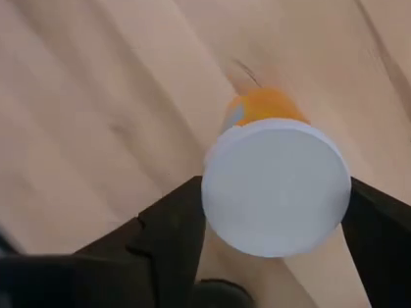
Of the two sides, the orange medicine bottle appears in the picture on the right.
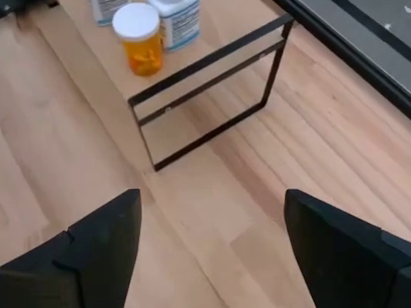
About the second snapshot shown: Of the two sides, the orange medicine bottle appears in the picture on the left.
